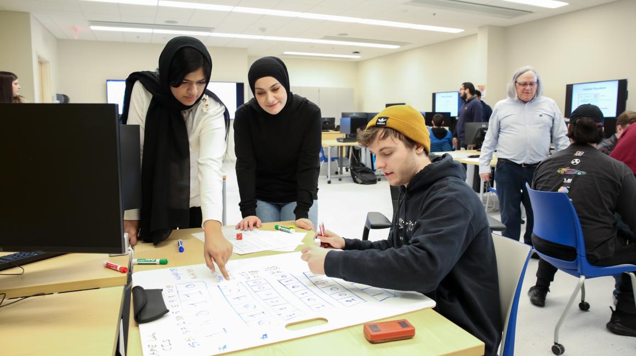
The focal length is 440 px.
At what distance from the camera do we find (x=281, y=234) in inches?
67.6

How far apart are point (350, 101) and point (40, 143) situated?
13.7m

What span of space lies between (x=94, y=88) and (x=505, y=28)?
929 cm

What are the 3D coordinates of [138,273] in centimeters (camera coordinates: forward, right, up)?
(126, -51, -27)

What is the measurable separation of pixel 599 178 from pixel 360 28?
23.7 feet

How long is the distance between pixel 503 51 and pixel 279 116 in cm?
818

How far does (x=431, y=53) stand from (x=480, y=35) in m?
2.10

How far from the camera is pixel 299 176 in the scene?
2076 mm

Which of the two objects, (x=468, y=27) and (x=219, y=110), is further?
(x=468, y=27)

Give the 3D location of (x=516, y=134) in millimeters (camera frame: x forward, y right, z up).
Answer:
(3436, 1559, 343)

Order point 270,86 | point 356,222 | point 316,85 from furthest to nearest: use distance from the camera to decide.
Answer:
point 316,85
point 356,222
point 270,86

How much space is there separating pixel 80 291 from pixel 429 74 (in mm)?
10886

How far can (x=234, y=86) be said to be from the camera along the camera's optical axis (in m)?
11.4

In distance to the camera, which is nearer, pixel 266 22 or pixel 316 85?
pixel 266 22

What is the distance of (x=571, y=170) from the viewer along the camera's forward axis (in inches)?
94.9

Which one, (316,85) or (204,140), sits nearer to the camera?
(204,140)

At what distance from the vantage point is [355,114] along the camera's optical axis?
34.7ft

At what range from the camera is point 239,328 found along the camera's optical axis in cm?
91

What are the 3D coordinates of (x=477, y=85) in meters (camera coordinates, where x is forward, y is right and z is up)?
(9.30, 3.39, 1.97)

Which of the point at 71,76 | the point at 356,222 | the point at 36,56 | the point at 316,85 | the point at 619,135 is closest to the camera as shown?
the point at 619,135

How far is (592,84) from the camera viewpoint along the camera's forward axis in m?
7.04

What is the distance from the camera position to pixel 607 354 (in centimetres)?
215

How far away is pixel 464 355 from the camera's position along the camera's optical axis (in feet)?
2.80
